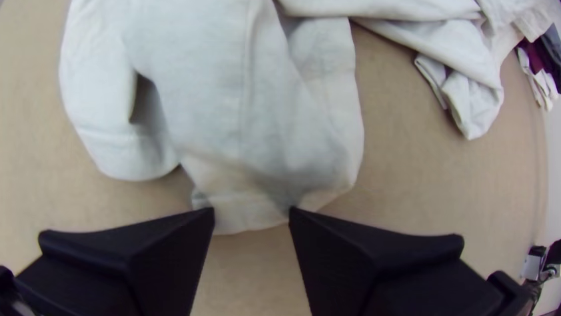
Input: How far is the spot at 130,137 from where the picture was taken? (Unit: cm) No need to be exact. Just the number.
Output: 9
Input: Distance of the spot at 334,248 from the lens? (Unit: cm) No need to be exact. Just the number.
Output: 7
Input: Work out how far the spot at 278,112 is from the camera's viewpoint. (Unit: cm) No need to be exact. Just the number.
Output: 9
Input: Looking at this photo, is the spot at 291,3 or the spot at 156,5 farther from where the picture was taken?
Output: spot at 291,3
